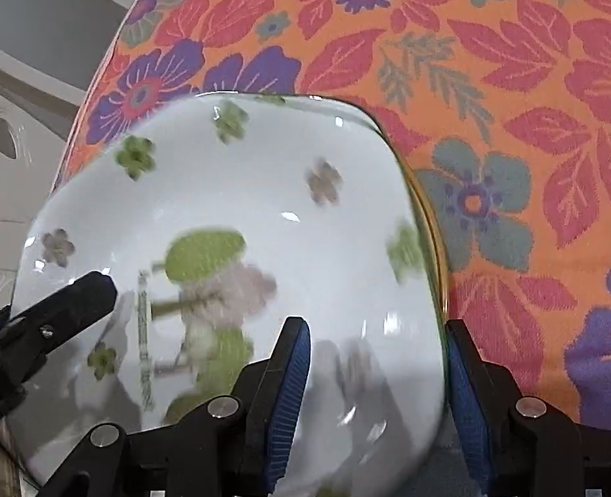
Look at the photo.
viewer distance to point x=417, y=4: 21.5 centimetres
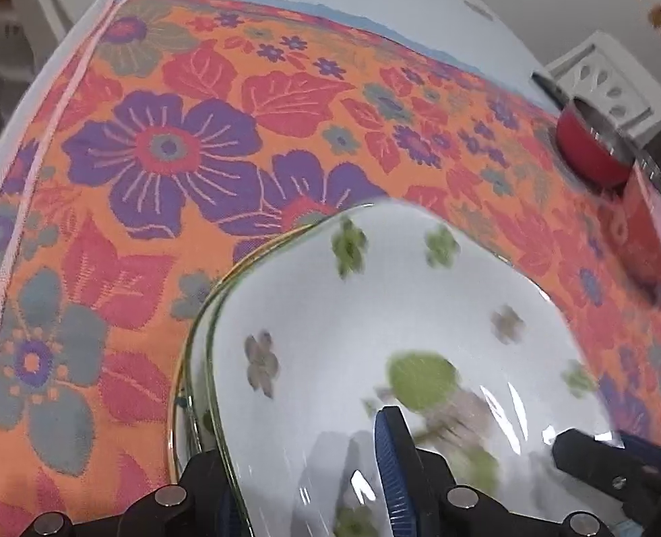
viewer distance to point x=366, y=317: 15.6 centimetres
